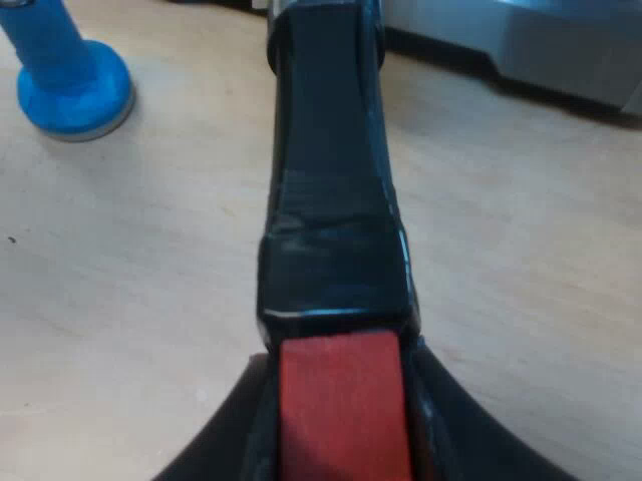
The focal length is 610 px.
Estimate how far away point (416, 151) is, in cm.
29.3
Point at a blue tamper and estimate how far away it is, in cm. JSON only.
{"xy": [76, 95], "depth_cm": 26.8}
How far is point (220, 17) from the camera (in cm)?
32.2
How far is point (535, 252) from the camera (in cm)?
27.4
